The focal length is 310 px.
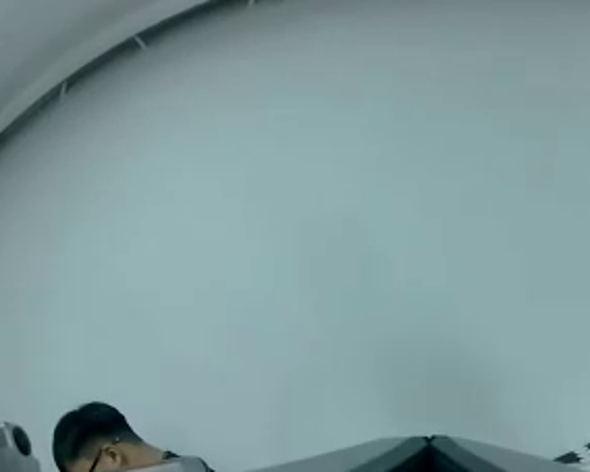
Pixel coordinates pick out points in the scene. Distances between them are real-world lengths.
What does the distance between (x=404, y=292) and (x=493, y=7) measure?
4.091ft

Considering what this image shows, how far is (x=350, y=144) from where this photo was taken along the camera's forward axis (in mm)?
1003

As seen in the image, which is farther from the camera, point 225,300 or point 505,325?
point 225,300

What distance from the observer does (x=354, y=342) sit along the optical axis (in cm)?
82.8

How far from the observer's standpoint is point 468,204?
0.82m

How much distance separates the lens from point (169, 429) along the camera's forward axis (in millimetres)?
969

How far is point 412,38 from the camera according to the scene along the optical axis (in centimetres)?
106.7

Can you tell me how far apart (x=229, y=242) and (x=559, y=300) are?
101.2cm

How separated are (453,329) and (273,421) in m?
0.58

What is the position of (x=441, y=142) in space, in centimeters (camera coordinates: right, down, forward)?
(43.0, -30.6, 90.3)

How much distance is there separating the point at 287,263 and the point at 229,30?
43.69 inches

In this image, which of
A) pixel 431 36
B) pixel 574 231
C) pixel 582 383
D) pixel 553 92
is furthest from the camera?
pixel 431 36

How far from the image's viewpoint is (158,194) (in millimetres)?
1218

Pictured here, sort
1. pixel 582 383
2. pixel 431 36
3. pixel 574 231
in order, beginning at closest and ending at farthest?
pixel 582 383, pixel 574 231, pixel 431 36

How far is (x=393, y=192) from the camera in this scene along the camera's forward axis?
0.91 metres

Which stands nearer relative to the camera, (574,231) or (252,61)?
(574,231)

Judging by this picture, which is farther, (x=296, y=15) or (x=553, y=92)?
(x=296, y=15)

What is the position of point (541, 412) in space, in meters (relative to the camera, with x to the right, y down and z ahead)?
(0.620, 0.481, 0.580)

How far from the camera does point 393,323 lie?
2.632 ft

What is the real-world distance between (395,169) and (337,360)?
1.918ft

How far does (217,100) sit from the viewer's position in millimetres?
1258

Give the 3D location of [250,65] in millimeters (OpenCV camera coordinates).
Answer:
(-208, -658, 1265)

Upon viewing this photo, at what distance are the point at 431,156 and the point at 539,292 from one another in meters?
0.53
